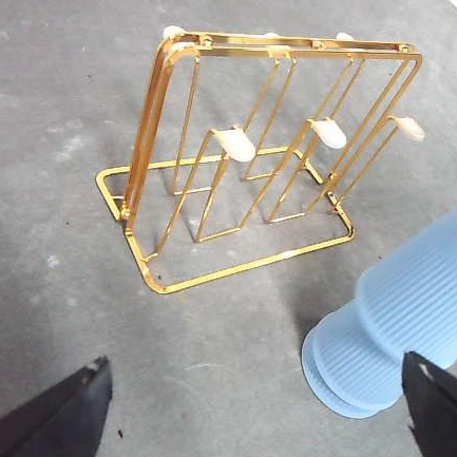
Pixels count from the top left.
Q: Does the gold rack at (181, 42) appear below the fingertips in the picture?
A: No.
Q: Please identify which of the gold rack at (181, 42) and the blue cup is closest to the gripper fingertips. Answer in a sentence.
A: Checking the gold rack against the blue cup, the one nearer my gripper is the blue cup.
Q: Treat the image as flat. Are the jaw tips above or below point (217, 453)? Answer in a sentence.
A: In the image, the jaw tips are above point (217, 453).
